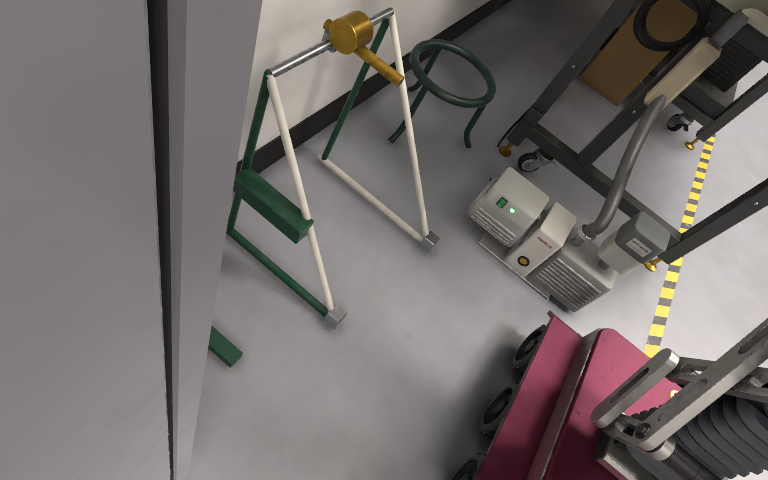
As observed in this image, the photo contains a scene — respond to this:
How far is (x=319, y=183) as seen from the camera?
5.063 feet

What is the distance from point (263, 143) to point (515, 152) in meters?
1.09

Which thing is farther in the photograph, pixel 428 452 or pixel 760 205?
pixel 760 205

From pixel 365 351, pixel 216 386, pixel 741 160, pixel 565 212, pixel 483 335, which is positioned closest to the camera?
pixel 216 386

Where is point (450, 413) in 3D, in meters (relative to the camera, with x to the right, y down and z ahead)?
(0.178, 0.464, 1.279)

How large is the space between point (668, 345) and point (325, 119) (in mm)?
1446

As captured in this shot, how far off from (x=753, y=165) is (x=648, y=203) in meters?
1.10

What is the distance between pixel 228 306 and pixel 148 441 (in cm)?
98.9

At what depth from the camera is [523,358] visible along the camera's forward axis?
133.7 cm

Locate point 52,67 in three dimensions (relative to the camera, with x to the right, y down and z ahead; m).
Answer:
(-0.044, -0.023, 0.064)

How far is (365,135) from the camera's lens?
5.698 feet

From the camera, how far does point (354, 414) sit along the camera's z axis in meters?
1.19

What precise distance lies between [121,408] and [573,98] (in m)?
2.57

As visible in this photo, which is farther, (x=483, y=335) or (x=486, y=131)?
(x=486, y=131)

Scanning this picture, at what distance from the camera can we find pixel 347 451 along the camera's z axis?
1.14 metres

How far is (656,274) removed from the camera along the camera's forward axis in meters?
1.89

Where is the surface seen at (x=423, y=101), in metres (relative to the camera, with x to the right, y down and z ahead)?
(0.162, -0.568, 1.964)

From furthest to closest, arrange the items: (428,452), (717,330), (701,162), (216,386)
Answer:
(701,162) > (717,330) > (428,452) > (216,386)

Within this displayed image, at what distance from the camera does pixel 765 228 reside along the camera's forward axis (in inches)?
93.70

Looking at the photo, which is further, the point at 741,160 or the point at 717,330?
the point at 741,160

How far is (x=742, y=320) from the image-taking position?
1.93 m

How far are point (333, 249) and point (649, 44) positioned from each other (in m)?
1.11

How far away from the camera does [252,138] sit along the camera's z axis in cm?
100.9
